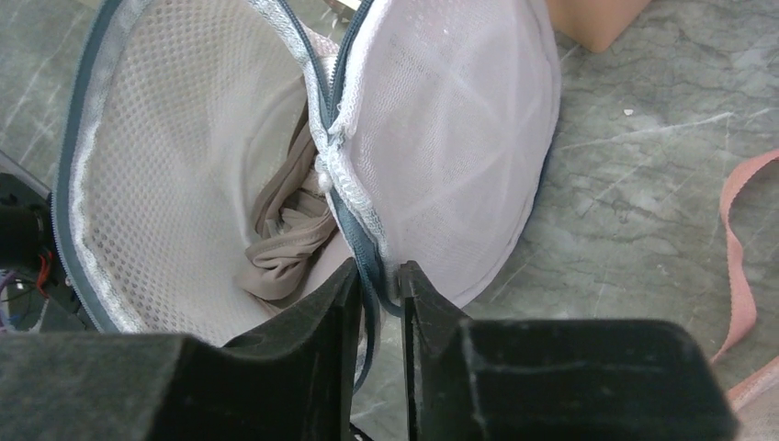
Suppose the picture is rotated 180 degrees. Which side of the gripper would the pink strap near column 739, row 248 then be on, left or right?
A: left
B: right
A
If the left and right halves of the photo were swapped, would the pink strap near column 739, row 248 end up in the right half?
A: no
B: yes
A
